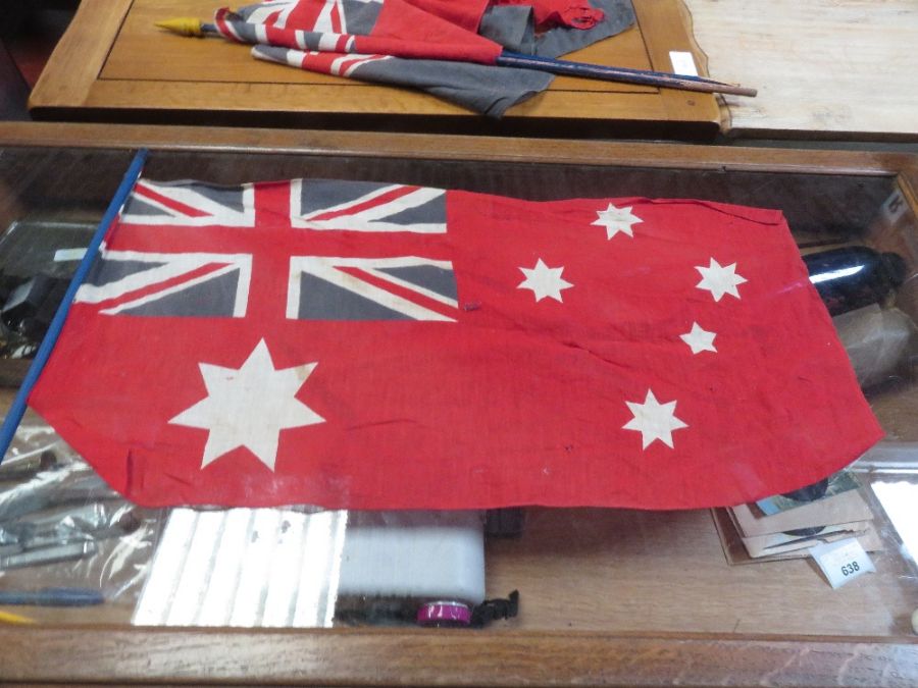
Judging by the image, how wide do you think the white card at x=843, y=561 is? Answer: About 52 millimeters
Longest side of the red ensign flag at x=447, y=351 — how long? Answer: About 666 millimeters
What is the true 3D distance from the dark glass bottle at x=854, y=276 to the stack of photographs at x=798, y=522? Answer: About 275 millimeters
